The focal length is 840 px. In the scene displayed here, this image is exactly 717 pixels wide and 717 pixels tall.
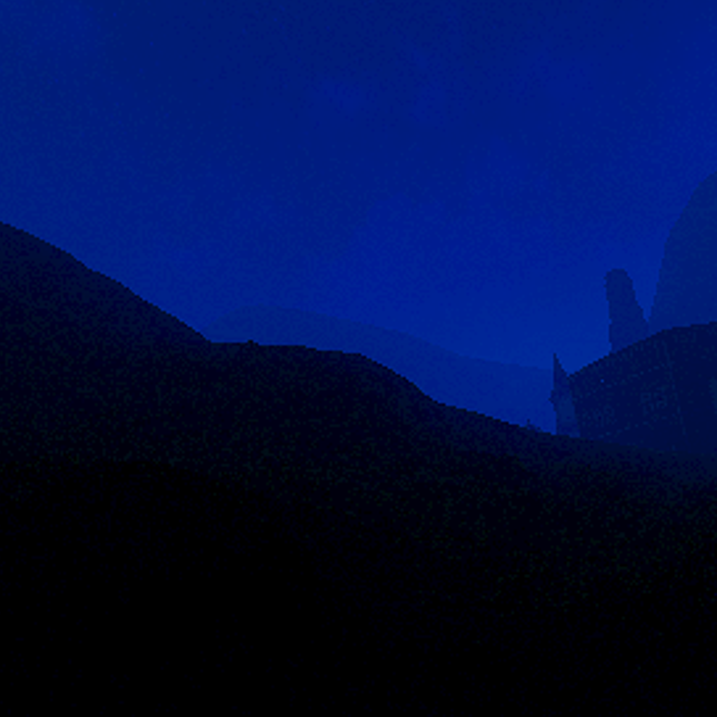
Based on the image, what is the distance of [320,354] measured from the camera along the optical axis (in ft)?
124

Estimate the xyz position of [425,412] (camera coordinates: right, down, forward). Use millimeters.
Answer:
(3253, 2624, 40757)

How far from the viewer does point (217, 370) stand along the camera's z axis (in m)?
33.7

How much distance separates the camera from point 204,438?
2725cm

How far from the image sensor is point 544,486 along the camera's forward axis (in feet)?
93.4

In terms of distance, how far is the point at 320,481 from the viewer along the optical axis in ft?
64.6

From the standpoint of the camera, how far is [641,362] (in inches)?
2578

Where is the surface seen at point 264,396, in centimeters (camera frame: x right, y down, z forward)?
(-316, 141, 3091)

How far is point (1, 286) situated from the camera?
133 ft

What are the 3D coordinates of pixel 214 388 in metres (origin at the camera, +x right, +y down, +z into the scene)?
(-4.94, 1.16, 31.65)

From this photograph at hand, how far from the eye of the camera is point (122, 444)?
26.8 meters

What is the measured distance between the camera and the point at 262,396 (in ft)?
101
